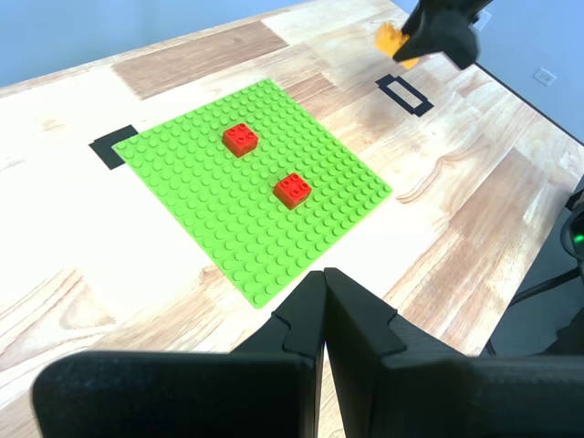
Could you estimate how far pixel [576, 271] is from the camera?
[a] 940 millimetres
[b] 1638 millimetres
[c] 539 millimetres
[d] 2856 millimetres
c

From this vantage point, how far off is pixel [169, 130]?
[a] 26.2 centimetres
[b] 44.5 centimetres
b

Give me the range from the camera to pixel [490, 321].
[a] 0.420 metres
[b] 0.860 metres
a

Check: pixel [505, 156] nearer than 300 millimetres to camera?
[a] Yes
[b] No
b

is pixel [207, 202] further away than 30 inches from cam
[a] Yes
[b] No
b

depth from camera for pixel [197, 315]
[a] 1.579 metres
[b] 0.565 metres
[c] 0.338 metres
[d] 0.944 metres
c

